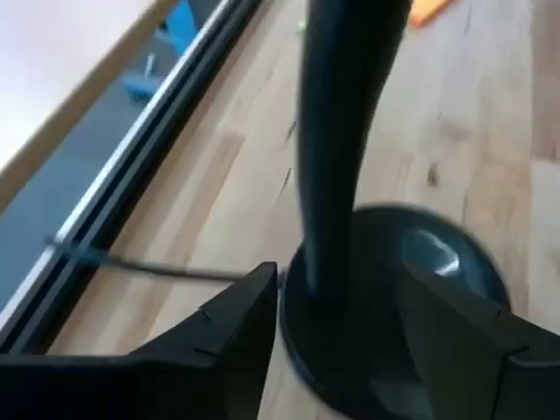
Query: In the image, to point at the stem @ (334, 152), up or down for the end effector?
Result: up
